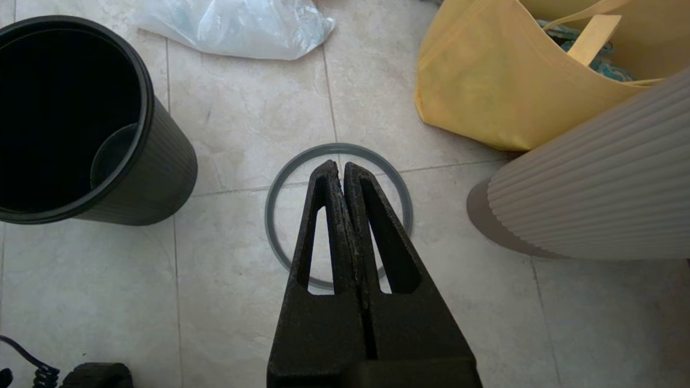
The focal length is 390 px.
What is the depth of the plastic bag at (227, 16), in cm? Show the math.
Physical size: about 34.8 cm
Edges: (134, 16), (322, 16)
Size in pixels = 322 - 134 = 188 px
Distance = focal length * physical size / size in pixels = 390 * 34.8 / 188 = 72.2 cm
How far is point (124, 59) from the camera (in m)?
0.504
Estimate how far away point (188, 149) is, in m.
0.636
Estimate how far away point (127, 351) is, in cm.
63.4
